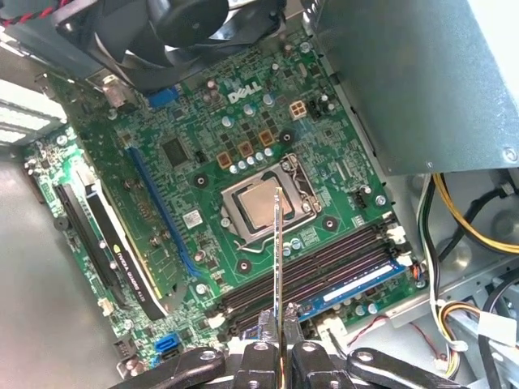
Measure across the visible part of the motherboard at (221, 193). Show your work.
Actual size ~ 25.0 cm
Opposite edges: (57, 228), (369, 162)
Size in pixels = sqrt((369 - 57)**2 + (228 - 162)**2) = 319 px
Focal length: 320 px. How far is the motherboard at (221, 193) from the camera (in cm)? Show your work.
Distance = focal length * actual size / size in pixels = 320 * 25.0 / 319 = 25.1 cm
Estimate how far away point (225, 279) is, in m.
0.257
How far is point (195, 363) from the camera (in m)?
0.096
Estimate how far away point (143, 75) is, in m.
0.182
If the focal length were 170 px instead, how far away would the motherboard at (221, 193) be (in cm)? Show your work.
Distance = focal length * actual size / size in pixels = 170 * 25.0 / 319 = 13.3 cm
